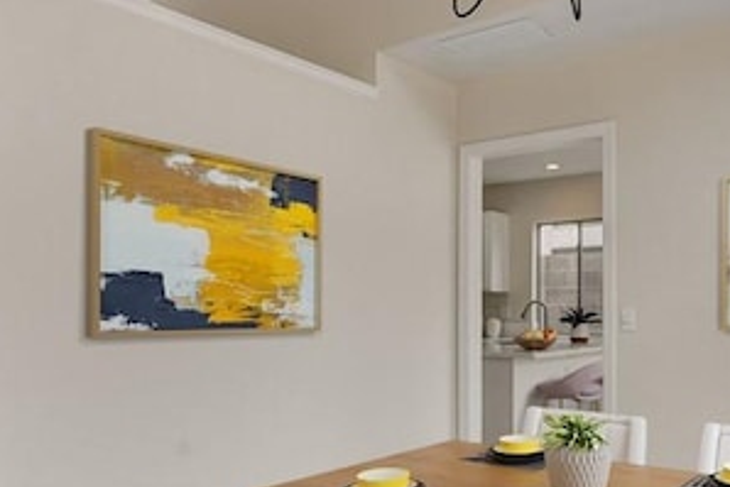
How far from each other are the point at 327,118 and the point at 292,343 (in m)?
1.03

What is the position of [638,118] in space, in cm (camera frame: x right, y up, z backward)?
(131, 59, -346)

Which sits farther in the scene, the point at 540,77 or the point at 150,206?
the point at 540,77

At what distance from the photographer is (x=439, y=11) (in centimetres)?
346

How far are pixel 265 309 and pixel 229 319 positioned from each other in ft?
0.60

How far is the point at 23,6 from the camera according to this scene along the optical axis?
97.9 inches

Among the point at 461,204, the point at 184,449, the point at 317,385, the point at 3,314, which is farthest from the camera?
the point at 461,204

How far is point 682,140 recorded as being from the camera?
3.30 metres

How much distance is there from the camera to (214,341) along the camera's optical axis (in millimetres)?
2919

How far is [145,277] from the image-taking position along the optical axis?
2691 mm

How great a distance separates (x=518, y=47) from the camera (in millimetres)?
3624

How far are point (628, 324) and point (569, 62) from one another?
136cm

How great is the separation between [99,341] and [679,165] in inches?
100

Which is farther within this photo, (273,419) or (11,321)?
(273,419)

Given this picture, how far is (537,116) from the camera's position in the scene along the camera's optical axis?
3853 millimetres

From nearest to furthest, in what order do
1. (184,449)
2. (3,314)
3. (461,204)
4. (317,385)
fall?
(3,314)
(184,449)
(317,385)
(461,204)

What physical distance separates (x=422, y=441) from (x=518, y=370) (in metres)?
1.08

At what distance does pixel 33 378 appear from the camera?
2.41 metres

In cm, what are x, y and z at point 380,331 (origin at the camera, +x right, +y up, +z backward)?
(9, -45, -365)

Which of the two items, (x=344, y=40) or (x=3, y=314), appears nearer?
(x=3, y=314)

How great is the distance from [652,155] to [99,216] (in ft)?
7.88

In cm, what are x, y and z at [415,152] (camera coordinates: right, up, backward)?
(28, 46, -392)

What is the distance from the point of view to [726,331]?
3067 millimetres
